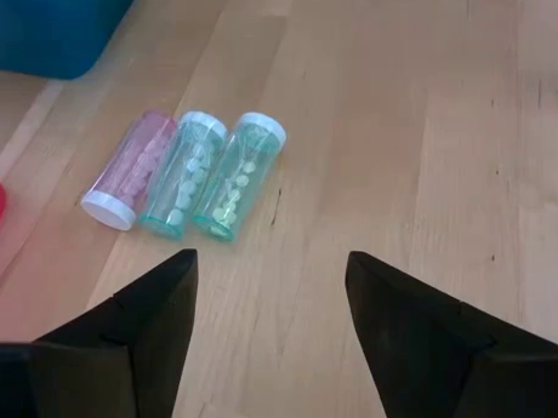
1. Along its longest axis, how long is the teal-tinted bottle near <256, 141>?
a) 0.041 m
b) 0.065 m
b)
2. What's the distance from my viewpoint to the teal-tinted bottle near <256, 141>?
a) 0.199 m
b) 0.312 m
a)
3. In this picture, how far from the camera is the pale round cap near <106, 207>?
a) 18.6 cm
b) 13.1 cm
a)
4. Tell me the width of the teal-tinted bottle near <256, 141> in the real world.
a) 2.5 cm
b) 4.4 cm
a)
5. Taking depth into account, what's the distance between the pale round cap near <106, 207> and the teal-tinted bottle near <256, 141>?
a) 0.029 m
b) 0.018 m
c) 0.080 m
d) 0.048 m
c)
